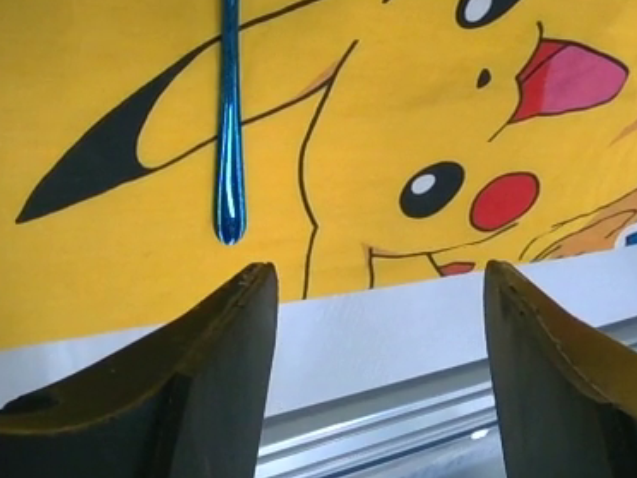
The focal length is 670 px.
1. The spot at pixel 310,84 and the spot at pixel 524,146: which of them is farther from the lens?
spot at pixel 524,146
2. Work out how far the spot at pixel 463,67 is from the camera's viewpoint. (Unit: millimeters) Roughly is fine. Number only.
223
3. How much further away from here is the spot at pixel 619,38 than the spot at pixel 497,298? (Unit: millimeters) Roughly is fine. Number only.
113
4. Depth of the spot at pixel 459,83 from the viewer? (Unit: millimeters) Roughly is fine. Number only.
228
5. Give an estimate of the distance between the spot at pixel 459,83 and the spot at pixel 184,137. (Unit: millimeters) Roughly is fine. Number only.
96
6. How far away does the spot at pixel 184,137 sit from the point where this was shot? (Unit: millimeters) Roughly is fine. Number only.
203
